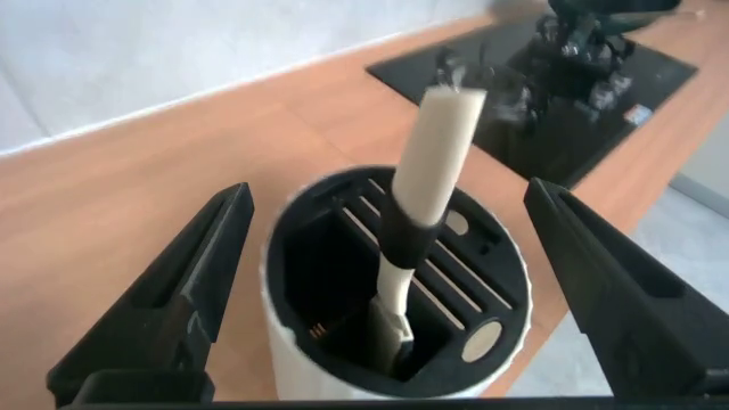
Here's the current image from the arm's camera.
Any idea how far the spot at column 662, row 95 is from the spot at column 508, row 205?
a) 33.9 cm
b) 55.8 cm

b) 55.8 cm

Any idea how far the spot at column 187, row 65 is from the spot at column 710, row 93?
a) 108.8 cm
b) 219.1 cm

a) 108.8 cm

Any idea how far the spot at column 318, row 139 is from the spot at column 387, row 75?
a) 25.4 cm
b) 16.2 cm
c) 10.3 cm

a) 25.4 cm

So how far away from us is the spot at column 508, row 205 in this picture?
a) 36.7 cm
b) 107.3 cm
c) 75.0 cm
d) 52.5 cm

d) 52.5 cm

